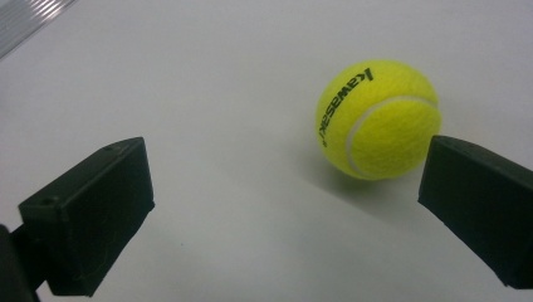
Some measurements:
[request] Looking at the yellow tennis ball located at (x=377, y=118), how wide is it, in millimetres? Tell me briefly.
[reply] The width of the yellow tennis ball located at (x=377, y=118) is 60 mm.
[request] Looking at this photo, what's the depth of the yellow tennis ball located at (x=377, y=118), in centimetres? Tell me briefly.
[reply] The distance from the camera to the yellow tennis ball located at (x=377, y=118) is 12.5 cm.
